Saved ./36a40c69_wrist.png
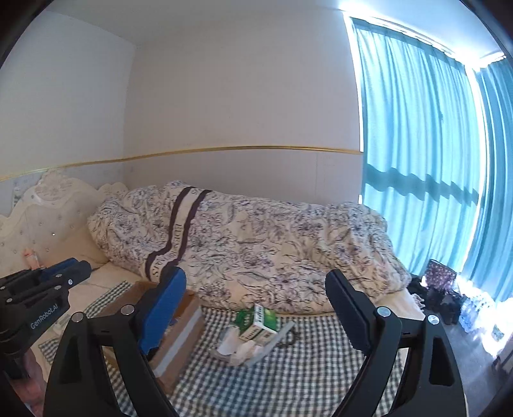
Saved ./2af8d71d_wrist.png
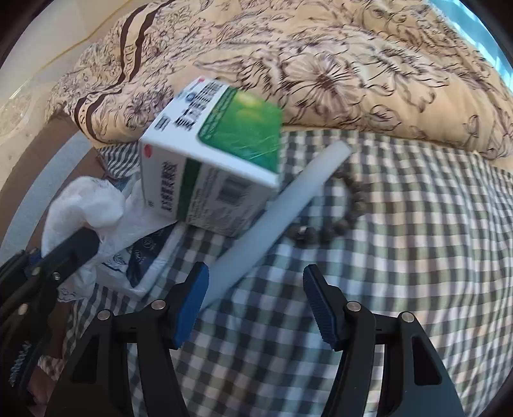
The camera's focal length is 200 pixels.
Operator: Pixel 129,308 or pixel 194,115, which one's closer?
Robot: pixel 194,115
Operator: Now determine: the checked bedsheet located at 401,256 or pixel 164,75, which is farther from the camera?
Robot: pixel 164,75
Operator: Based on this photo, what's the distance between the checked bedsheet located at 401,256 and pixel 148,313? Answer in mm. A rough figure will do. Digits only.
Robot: 165
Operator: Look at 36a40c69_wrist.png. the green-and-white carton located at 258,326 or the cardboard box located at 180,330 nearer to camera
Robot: cardboard box
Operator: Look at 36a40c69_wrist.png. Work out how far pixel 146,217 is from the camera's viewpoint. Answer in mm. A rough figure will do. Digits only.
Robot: 980
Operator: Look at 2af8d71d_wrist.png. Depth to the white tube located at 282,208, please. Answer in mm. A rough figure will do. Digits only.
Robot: 144
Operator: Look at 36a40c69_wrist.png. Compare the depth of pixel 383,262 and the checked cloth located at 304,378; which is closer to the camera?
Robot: checked cloth located at 304,378
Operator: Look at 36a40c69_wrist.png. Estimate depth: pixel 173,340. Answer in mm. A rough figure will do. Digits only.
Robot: 348
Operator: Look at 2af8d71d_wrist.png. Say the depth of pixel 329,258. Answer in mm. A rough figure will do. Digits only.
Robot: 131
